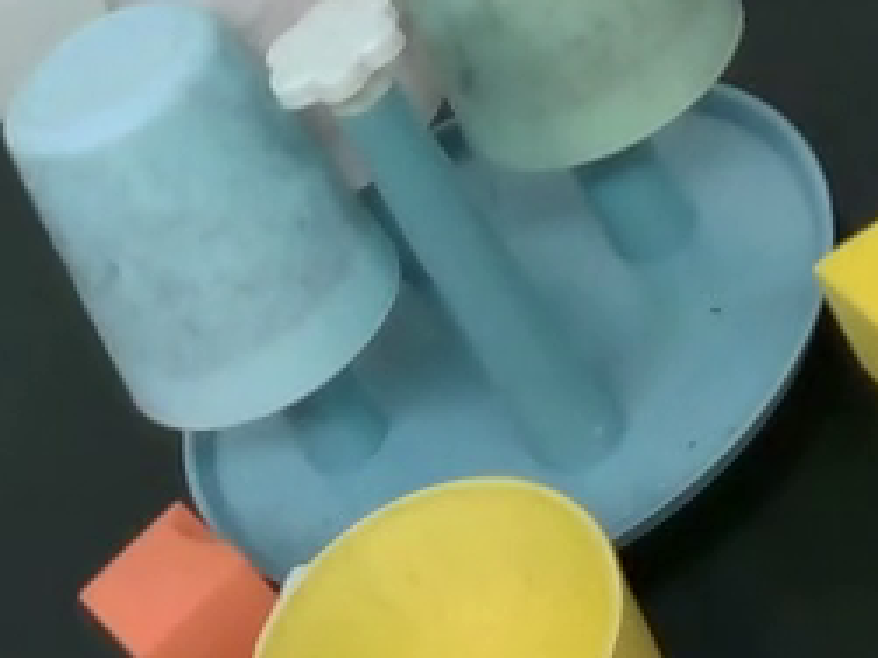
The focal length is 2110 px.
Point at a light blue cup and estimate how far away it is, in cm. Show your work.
Pixel: (232, 271)
Endpoints: (62, 47), (313, 391)
Apparent span = √((313 − 62)² + (391 − 47)²) = 426 px
Actual span ≈ 9.9 cm
Depth = focal length × actual span / apparent span = 2110 × 9.9 / 426 = 49.0 cm
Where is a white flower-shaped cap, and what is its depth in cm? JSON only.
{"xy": [334, 61], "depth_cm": 43.5}
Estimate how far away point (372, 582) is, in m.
0.41
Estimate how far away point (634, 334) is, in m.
0.53
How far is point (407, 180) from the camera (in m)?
0.46
